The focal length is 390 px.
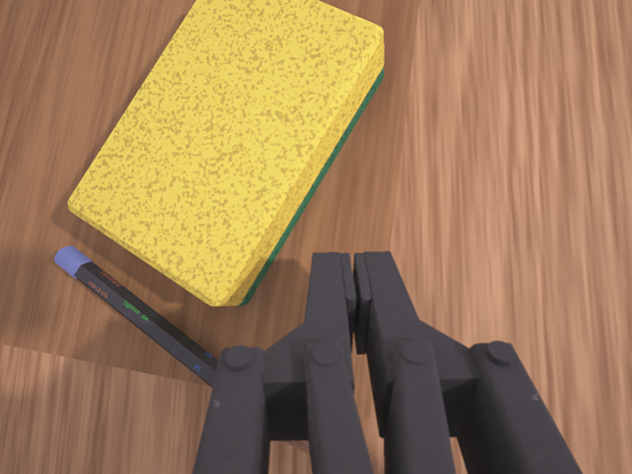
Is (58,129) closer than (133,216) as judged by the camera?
No

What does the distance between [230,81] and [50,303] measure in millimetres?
103

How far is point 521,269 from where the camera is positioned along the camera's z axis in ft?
0.387

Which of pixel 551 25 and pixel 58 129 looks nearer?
pixel 551 25

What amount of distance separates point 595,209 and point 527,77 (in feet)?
0.153

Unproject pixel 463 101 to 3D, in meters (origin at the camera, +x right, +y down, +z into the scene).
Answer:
(0.048, -0.044, 0.129)

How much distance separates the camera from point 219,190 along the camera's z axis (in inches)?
4.37

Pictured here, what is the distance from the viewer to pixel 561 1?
0.129m

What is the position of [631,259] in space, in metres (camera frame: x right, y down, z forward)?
(0.091, 0.006, 0.113)

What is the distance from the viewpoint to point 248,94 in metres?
0.115

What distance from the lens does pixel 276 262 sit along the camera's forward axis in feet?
0.428

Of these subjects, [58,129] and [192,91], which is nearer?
[192,91]

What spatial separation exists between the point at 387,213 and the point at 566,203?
53 millimetres

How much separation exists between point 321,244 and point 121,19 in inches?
4.85

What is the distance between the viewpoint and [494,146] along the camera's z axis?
12.5 cm

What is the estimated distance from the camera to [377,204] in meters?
0.128

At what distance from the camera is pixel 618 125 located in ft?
0.393
